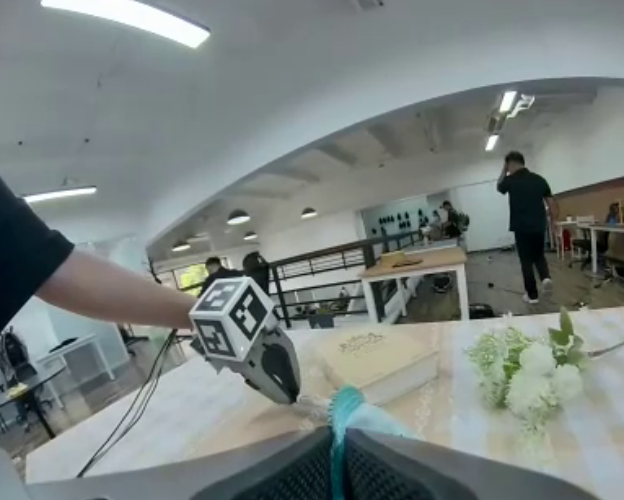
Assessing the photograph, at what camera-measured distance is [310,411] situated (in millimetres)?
313

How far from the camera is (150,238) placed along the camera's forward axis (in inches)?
186.95

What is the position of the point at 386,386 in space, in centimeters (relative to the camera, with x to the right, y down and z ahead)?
(10.1, 18.3, 28.6)

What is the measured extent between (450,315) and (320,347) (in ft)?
8.38

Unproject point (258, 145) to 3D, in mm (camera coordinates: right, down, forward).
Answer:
(-705, -1375, 3224)

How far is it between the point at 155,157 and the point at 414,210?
16.650ft

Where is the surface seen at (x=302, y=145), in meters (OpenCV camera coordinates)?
(-0.127, -1.241, 2.931)

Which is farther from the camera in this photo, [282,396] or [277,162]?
[277,162]

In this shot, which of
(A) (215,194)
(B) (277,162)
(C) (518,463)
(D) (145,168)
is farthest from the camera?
(D) (145,168)

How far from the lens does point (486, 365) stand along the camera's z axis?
0.23 metres

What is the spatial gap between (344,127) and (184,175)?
274.1cm

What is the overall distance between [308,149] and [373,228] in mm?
2664

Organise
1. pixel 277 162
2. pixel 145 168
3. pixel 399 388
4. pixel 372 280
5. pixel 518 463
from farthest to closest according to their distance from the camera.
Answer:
pixel 145 168 > pixel 277 162 > pixel 372 280 > pixel 399 388 > pixel 518 463

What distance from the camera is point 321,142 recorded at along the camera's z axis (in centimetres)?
293.1

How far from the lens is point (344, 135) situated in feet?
9.37

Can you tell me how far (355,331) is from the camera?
1.597 ft

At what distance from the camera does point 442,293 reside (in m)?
3.32

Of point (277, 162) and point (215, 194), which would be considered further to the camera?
point (215, 194)

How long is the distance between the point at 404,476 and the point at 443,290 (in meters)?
3.96

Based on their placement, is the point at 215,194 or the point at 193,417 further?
the point at 215,194

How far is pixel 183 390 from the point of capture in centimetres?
49.6

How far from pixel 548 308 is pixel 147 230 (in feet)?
21.90

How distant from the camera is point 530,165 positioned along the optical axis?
419.0 centimetres
